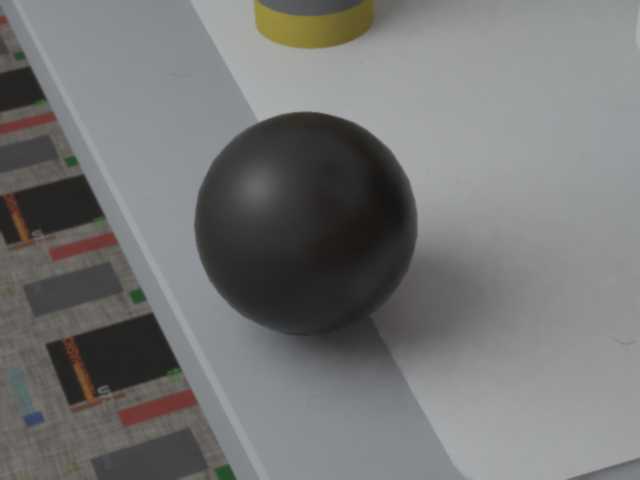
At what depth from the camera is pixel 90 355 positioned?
133.8cm

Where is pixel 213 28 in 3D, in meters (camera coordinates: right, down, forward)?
(-0.044, -0.088, 0.579)

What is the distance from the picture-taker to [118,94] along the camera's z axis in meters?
0.544

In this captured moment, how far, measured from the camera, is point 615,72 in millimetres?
539

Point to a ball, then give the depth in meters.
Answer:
[306,223], 0.382 meters

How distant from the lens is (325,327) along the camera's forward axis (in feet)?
1.322

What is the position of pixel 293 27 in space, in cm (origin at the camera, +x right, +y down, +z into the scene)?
(-1.1, -8.5, 55.8)

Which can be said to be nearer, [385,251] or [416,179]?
[385,251]

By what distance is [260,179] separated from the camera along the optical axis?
38.7 cm

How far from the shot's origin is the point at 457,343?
42.1 cm

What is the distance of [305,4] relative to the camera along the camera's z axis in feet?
1.805

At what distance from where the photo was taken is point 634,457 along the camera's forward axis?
0.382 m

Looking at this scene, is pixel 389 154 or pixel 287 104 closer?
pixel 389 154

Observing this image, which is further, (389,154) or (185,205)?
(185,205)

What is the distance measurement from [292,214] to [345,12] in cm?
19.4

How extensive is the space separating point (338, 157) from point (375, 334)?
0.217ft

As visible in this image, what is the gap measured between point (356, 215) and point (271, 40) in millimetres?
200
